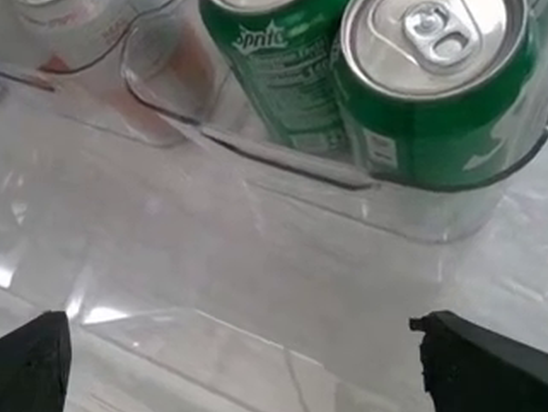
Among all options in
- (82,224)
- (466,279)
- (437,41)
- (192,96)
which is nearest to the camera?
(437,41)

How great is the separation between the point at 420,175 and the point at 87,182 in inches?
9.02

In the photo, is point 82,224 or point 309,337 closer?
point 309,337

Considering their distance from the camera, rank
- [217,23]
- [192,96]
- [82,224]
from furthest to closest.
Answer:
[82,224] → [192,96] → [217,23]

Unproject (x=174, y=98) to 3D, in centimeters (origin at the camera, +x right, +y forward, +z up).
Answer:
(-5.4, 30.0, 5.8)

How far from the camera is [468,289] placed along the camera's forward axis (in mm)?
282

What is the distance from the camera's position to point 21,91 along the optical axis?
1.312 feet

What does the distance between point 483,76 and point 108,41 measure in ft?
0.521

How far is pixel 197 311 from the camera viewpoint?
0.312 m

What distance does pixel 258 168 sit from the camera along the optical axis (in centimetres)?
33.1

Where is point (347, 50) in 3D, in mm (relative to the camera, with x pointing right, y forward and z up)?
(23, 192, 51)

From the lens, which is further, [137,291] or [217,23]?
[137,291]

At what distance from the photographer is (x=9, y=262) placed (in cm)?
35.5

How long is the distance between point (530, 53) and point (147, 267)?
0.226m

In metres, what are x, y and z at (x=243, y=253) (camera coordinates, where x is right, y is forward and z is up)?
(-0.018, 0.316, -0.027)

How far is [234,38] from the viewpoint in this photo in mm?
218

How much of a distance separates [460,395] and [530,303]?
0.199 metres

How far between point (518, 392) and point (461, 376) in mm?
14

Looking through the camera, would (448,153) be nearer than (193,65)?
Yes

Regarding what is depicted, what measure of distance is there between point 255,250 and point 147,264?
2.65 inches

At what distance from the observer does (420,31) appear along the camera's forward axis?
18.8cm

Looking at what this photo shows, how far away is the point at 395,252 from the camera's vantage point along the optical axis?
0.297 meters

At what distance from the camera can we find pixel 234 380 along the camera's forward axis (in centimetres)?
29.5
